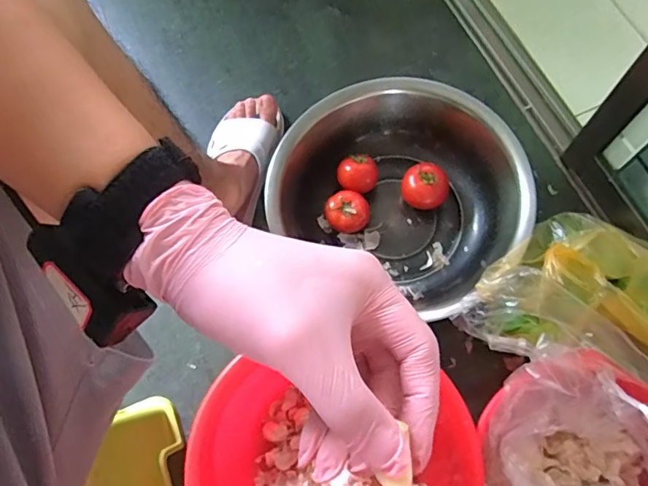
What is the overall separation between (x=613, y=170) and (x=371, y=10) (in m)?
0.529

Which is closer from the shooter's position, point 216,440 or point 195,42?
point 216,440

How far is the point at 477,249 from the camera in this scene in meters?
0.758

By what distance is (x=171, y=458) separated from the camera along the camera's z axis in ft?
2.195

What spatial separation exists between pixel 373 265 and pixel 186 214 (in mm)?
87

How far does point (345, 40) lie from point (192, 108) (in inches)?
12.41

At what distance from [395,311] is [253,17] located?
0.907m

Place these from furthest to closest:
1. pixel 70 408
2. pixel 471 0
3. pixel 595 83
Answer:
pixel 471 0
pixel 595 83
pixel 70 408

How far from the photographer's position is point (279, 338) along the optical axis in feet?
0.635

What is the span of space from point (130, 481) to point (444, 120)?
0.685m

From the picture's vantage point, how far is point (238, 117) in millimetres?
841

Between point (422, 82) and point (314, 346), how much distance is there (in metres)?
0.660

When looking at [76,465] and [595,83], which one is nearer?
[76,465]

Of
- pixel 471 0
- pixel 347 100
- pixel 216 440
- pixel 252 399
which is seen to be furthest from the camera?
pixel 471 0

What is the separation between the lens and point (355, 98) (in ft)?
2.542

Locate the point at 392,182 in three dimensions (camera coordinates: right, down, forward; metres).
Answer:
(0.116, -0.102, 0.837)

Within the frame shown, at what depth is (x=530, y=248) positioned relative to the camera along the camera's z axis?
69.0cm

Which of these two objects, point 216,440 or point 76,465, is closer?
point 76,465

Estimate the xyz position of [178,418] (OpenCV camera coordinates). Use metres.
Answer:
(-0.219, 0.264, 0.743)

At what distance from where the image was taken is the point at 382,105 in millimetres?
783

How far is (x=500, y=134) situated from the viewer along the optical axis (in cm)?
74.1

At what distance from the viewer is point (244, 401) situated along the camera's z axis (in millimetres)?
681

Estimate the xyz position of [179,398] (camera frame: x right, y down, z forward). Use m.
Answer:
(-0.219, 0.234, 0.746)
